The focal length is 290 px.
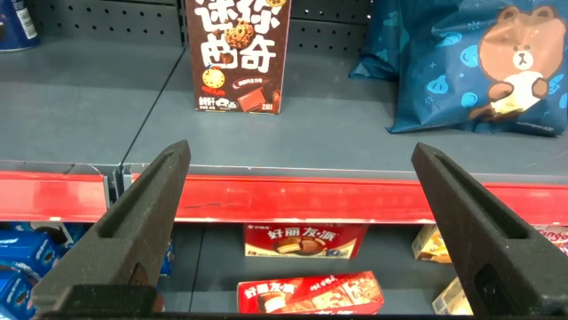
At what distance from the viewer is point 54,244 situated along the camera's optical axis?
536mm

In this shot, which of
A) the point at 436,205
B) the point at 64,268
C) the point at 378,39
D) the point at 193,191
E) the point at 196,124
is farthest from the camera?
the point at 378,39

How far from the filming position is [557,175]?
271mm

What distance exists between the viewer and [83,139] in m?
0.254

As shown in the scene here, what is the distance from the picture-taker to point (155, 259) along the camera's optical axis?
0.290 feet

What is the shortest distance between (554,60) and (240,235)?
2.055 ft

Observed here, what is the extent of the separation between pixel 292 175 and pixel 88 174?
166mm

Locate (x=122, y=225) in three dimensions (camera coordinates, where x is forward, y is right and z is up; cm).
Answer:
(8.0, -4.5, -1.8)

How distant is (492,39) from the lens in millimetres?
277

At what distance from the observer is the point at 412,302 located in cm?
60.5

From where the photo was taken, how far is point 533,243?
0.244 ft

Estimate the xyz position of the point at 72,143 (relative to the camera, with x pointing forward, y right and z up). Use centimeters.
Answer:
(24.7, -18.2, 1.6)

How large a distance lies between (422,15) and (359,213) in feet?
0.803

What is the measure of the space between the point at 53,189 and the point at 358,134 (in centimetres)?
28.0

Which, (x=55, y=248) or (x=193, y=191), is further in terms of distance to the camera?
(x=55, y=248)

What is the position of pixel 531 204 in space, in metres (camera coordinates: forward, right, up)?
(0.270, 0.236, -0.040)

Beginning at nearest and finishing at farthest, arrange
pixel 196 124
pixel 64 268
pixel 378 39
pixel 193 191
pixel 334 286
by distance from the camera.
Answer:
pixel 64 268, pixel 193 191, pixel 196 124, pixel 378 39, pixel 334 286

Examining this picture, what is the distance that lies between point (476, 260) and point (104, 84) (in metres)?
0.389

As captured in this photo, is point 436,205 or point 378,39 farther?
point 378,39

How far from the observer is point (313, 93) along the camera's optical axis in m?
0.377

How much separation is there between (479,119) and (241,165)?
10.14 inches

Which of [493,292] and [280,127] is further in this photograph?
[280,127]

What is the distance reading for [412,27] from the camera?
13.61 inches
